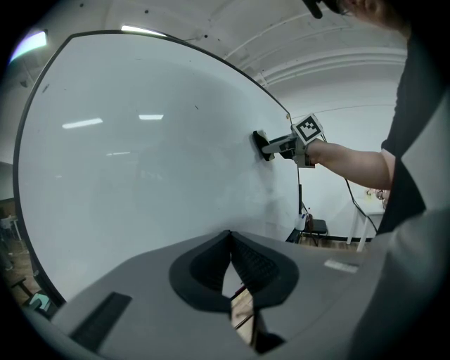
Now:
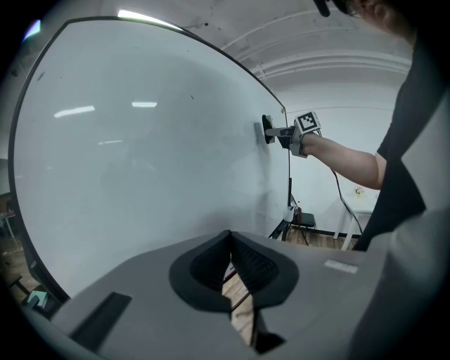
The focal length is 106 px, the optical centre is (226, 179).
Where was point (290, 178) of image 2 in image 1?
[299, 185]
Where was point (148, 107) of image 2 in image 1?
[154, 119]
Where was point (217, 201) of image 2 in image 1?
[226, 211]
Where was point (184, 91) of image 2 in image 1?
[189, 102]
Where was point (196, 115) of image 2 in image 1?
[202, 126]
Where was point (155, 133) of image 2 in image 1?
[162, 144]
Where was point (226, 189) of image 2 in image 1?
[235, 199]
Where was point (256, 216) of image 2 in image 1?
[267, 226]
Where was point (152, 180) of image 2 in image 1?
[160, 191]
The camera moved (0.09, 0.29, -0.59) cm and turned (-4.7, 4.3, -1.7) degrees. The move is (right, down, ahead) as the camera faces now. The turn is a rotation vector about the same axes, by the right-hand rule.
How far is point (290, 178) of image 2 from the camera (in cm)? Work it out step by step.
Match in image 1: (299, 185)
Lens distortion: too large to triangulate
Depth by eye ≈ 79.1 cm
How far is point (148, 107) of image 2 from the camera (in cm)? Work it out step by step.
Match in image 1: (154, 119)
Lens distortion: too large to triangulate
Depth by eye ≈ 15.7 cm
